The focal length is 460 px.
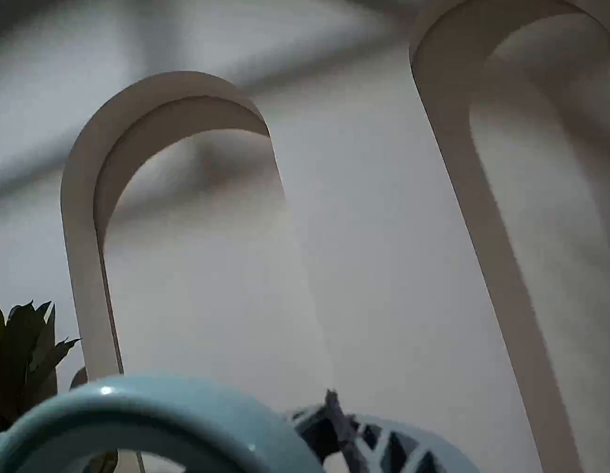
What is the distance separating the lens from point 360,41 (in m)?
1.508

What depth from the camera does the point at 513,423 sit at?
1.139 metres

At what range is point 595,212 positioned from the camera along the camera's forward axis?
1401 mm

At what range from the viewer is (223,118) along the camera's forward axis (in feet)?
5.831

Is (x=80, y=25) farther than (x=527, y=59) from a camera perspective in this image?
Yes

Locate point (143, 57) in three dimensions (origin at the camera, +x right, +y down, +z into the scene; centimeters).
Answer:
(-59.8, -66.5, 169.6)

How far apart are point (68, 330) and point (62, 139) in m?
0.715

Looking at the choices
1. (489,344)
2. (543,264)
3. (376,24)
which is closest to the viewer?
(489,344)

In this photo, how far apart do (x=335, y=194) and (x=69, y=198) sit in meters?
1.005

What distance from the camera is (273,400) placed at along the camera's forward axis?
1.484 metres

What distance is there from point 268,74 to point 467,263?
35.58 inches

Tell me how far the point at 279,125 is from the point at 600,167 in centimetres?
108.0

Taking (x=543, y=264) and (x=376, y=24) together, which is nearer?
(x=543, y=264)

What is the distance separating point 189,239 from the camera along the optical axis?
5.566 ft

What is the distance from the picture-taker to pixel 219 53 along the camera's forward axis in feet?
5.323

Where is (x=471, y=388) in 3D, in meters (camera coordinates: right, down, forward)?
(0.454, 0.413, 1.186)

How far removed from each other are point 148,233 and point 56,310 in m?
0.423

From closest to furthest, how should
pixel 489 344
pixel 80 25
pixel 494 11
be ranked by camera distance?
pixel 489 344
pixel 494 11
pixel 80 25

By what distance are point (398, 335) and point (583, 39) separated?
50.43 inches

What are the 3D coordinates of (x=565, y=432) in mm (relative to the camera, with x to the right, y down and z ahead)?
(803, 598, 1265)

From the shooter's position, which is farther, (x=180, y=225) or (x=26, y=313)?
(x=180, y=225)

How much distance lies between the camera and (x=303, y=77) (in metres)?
1.525

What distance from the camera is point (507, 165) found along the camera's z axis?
150.4 centimetres
